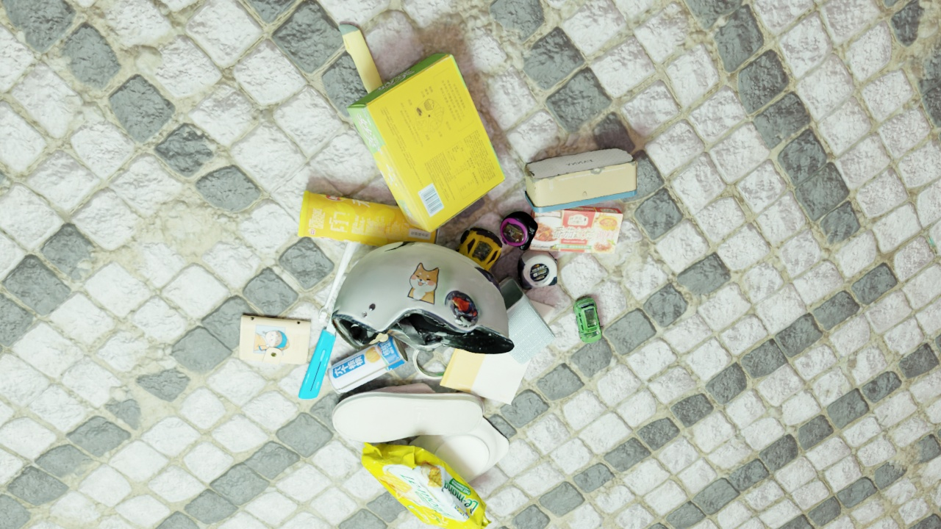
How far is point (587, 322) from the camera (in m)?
1.198
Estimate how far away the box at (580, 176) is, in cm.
106.4
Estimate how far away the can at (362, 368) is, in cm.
117.5
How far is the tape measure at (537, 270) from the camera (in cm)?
115.4
